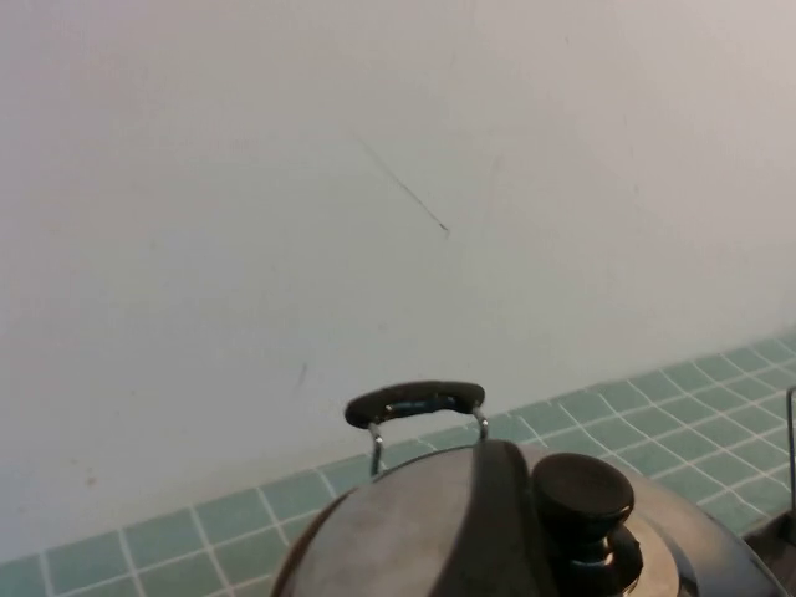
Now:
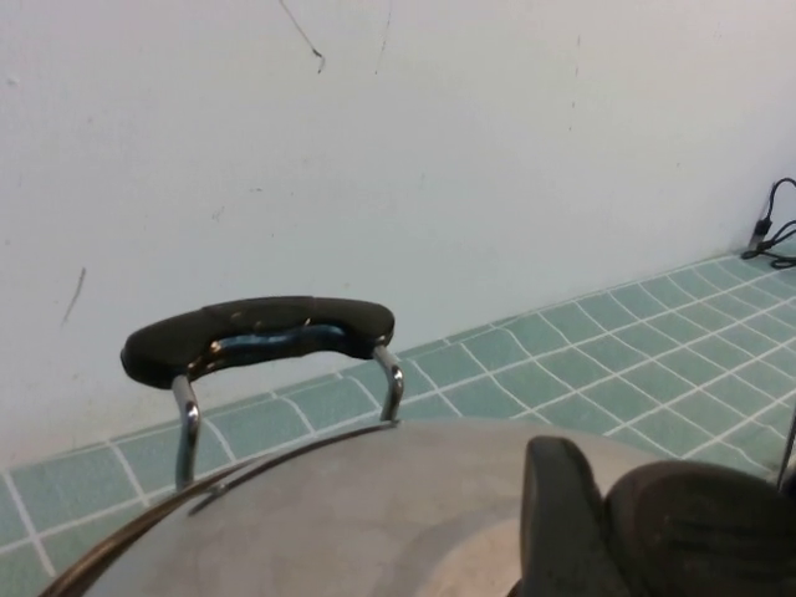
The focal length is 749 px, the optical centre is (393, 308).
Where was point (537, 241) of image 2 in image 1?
[613, 325]
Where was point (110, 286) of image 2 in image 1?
[319, 371]
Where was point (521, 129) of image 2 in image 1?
[587, 250]
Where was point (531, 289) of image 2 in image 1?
[614, 360]
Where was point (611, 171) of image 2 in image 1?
[669, 269]
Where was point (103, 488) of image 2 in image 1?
[315, 497]
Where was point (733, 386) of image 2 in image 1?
[792, 435]
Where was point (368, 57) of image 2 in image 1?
[471, 222]
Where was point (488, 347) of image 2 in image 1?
[580, 406]
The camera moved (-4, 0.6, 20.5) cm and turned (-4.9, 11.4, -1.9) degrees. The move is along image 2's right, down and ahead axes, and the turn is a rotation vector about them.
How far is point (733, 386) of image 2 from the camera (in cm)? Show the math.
Same point in image 1: (792, 435)
Lens distortion: small
With the camera's turn undone = (792, 435) rotated by (4.9, -11.4, 1.9) degrees = (611, 372)
Disparity in x = 611 − 733 = -122 px
Pixels from centre = 611 − 393 = 218 px
Depth = (focal length × move right − pixels from centre × move ahead) ÷ disparity = (749 × (-4) − 218 × 20.5) ÷ (-122) = (-2996 − 4469) ÷ (-122) = -7465 ÷ (-122) = 61.2 cm
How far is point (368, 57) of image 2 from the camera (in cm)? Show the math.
Same point in image 1: (471, 222)
Lens distortion: small
With the camera's turn undone = (471, 222) rotated by (4.9, -11.4, 1.9) degrees = (325, 156)
Disparity in y = 156 − 57 = 99 px
Pixels from centre = 156 − 308 = -152 px
Depth = (focal length × move down − pixels from centre × move ahead) ÷ disparity = (749 × 0.6 − (-152) × 20.5) ÷ 99 = (449.4 − (-3116)) ÷ 99 = 3565.4 ÷ 99 = 36.0 cm
